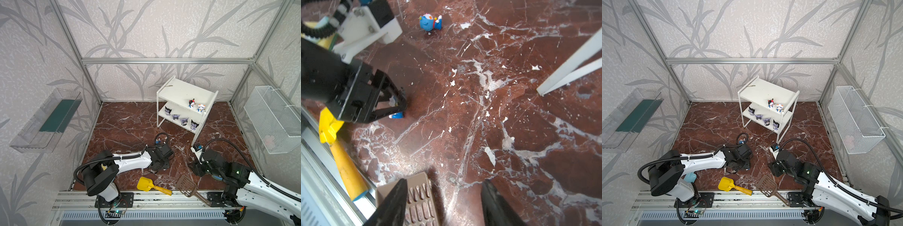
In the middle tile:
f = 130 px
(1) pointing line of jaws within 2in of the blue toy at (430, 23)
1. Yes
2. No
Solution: 2
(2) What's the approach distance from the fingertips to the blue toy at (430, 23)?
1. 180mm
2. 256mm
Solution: 2
